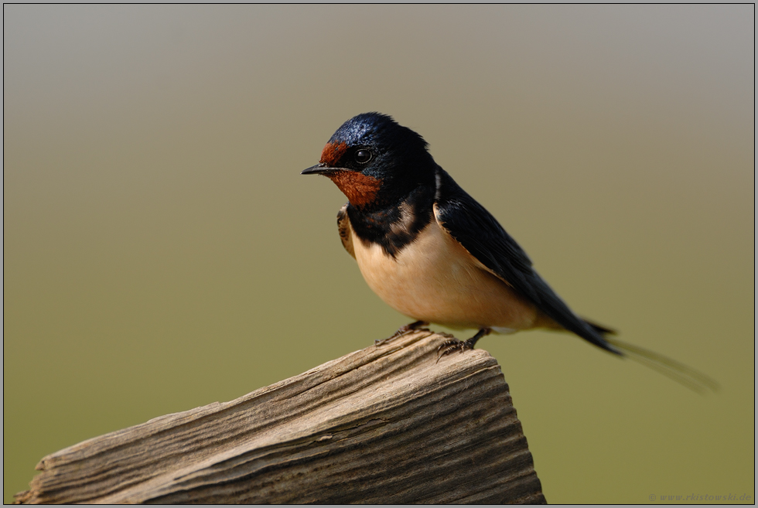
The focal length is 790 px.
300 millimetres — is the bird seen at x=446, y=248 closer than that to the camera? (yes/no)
Yes
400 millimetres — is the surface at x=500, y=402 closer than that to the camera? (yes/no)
Yes
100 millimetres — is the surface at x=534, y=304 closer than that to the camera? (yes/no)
No
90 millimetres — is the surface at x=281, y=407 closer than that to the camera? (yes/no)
No
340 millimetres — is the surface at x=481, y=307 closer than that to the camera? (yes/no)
Yes
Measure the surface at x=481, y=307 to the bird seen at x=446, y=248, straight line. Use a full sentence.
The straight-line distance between the surface at x=481, y=307 and the bird seen at x=446, y=248 is 2.3 centimetres.
